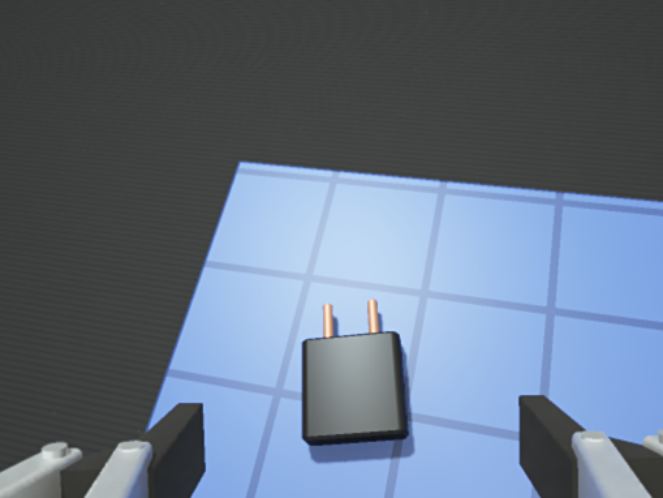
The depth of the plug near [353, 385] is 0.25 meters.
Between the spot at [119, 412] and the spot at [95, 78], the nearer to the camera turns out to be the spot at [119, 412].
Between the spot at [563, 350] and the spot at [121, 39], the object deeper in the scene is the spot at [121, 39].
The Euclidean distance from the plug near [353, 385] to the spot at [563, 350] measures 0.08 meters.
The z-distance from the camera to the spot at [283, 132] is 1.48 meters.
